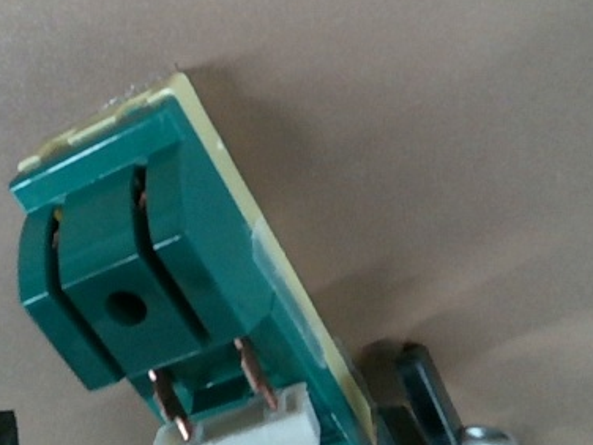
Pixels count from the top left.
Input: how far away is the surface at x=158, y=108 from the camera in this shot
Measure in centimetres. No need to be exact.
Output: 13 centimetres.
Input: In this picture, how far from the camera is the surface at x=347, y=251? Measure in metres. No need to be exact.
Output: 0.17 metres.
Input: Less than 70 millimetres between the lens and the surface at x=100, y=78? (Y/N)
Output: N.
